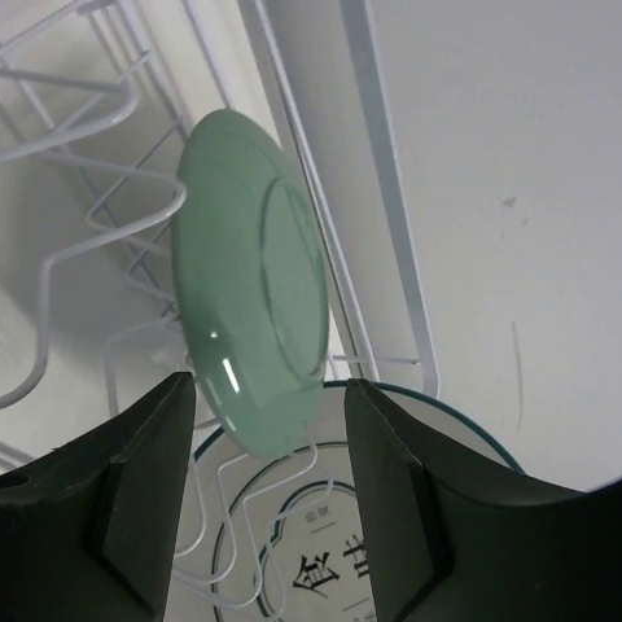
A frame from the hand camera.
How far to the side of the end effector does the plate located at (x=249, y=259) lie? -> Just about 0.2 inches left.
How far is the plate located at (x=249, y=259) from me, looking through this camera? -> Its depth is about 7.2 inches.
